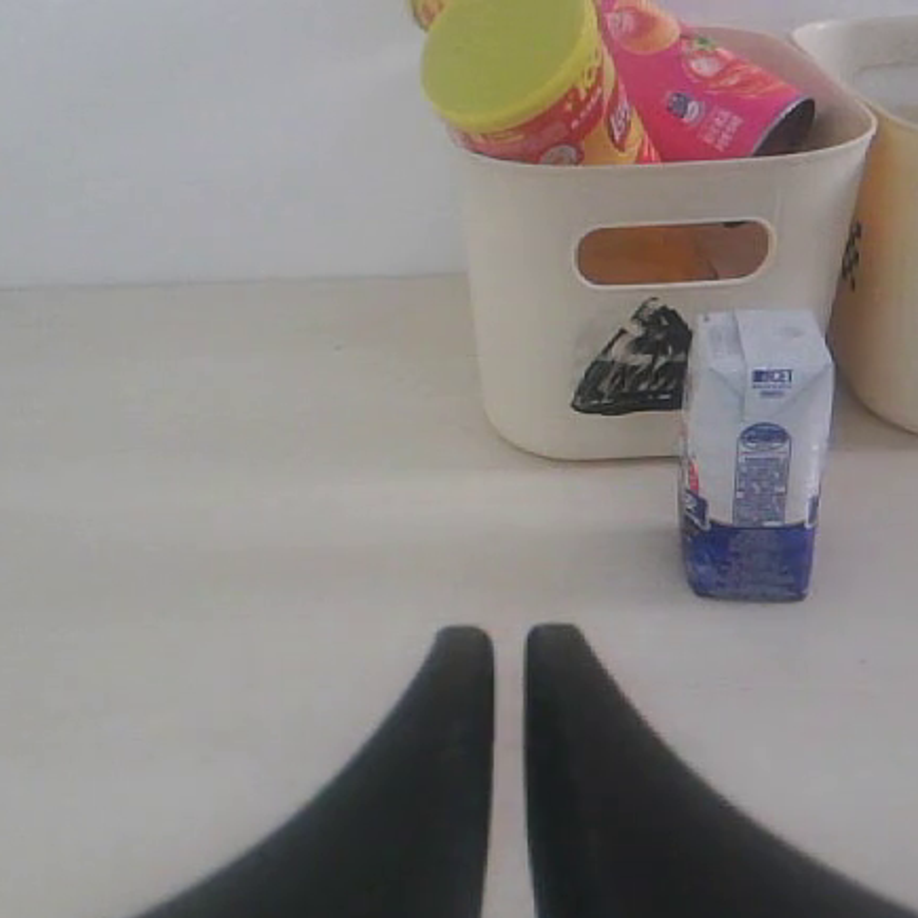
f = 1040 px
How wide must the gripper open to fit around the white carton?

About 4.9 cm, judging by the image.

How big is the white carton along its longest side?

My estimate is 10.9 cm.

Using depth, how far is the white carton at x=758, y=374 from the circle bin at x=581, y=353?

Best guess: 11.5 cm.

